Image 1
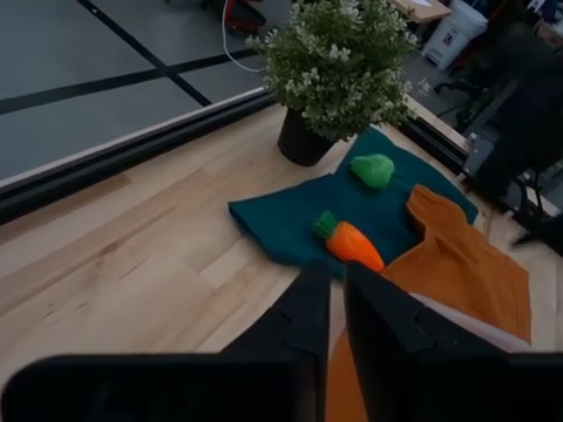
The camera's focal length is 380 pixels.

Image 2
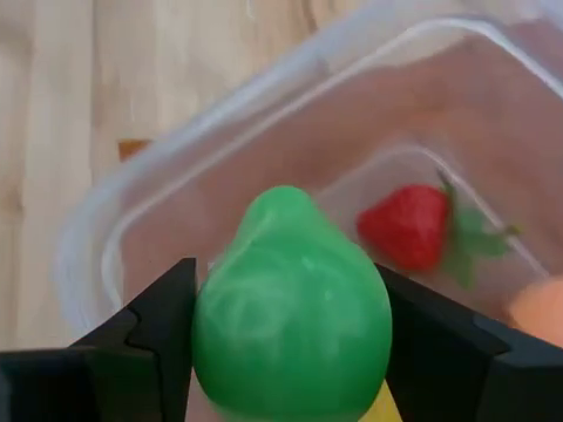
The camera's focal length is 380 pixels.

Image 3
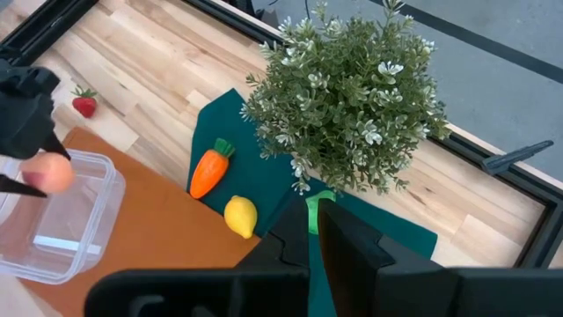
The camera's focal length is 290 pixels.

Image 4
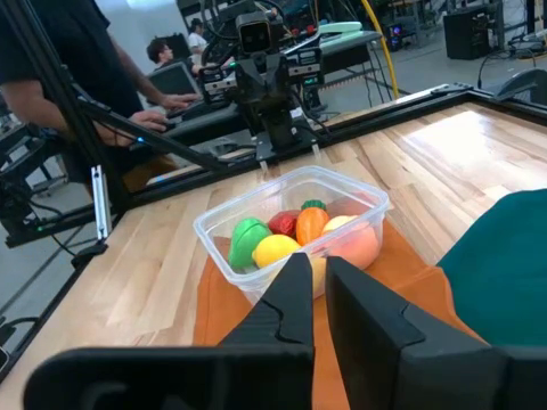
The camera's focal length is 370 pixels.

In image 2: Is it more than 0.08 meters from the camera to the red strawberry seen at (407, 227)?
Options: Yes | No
Yes
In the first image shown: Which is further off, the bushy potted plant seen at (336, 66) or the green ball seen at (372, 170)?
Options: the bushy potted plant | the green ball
the green ball
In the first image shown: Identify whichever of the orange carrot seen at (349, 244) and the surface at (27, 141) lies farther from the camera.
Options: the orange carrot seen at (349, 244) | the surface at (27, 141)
the surface at (27, 141)
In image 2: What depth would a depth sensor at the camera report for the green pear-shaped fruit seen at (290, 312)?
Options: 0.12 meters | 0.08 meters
0.08 meters
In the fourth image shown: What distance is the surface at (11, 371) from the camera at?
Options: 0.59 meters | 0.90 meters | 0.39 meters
0.39 meters
